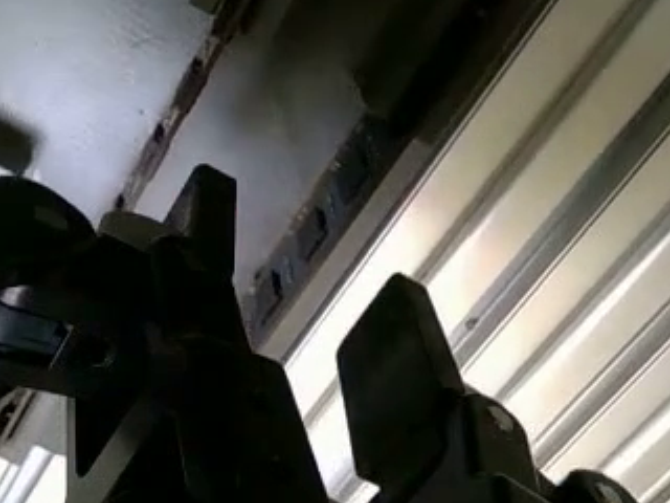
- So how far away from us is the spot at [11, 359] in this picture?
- 9.5 centimetres.
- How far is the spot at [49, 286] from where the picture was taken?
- 9.8 centimetres.
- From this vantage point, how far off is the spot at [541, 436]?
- 22.5 centimetres.
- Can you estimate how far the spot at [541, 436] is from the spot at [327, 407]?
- 5.9 centimetres.
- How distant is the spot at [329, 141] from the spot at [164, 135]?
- 3.5 centimetres.
